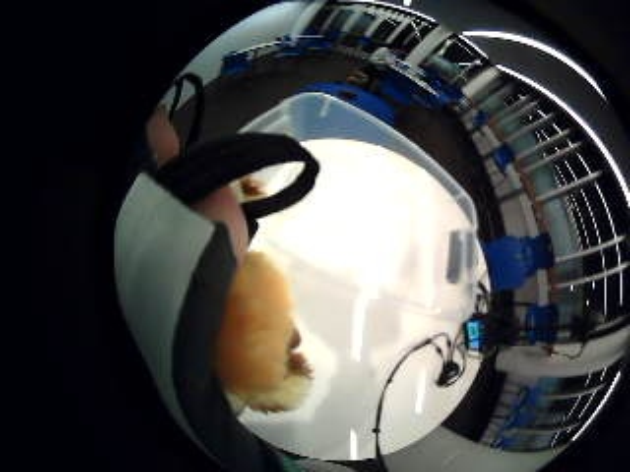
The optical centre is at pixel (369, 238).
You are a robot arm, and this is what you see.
quick q: point (347,231) farther from cam than point (465,177)? (yes/no)
=> no
Looking at this photo, what's the depth of point (449,333) (millimeters)?
=> 402
Estimate the depth separation of point (392,339) relative to point (337,347). Report lengths in millimeters.
=> 58
